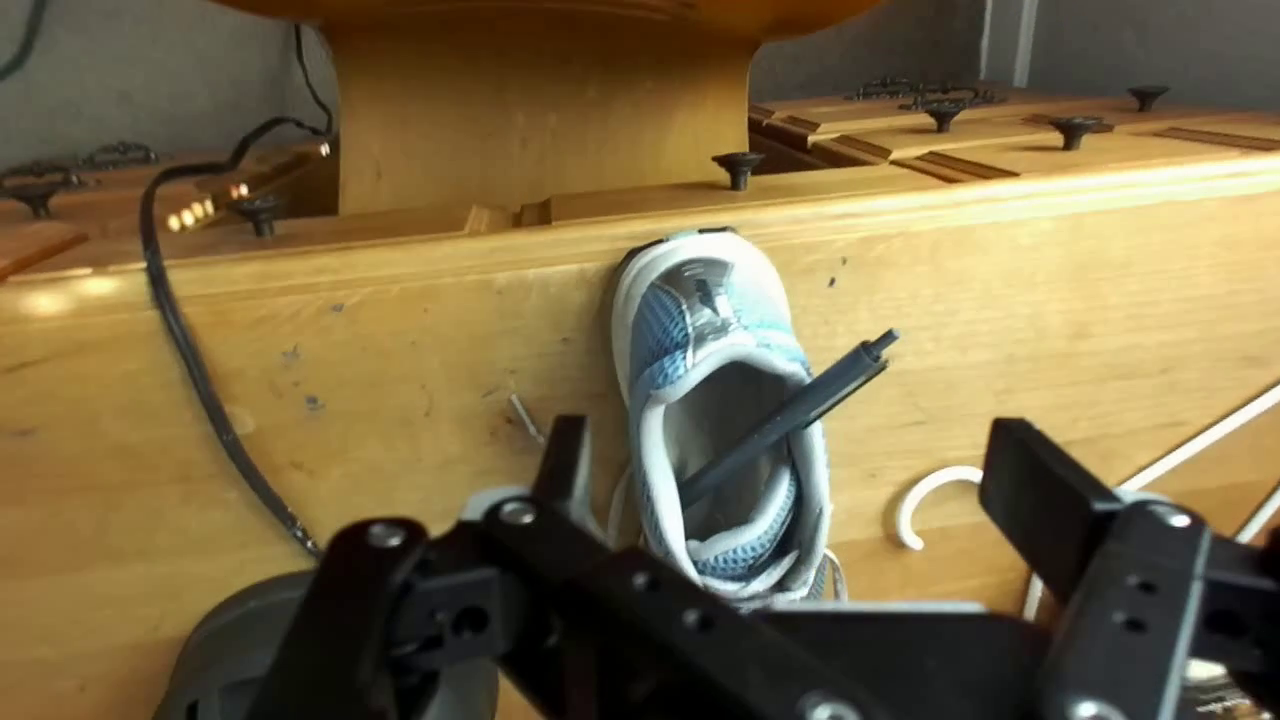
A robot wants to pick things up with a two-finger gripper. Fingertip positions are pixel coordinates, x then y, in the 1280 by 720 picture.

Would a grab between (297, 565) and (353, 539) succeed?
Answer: No

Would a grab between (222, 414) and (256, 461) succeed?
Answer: No

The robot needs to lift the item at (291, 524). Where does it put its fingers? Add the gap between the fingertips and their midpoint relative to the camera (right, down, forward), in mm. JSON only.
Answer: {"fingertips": [[211, 447], [267, 429]], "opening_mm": 28, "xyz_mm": [-193, 36, 348]}

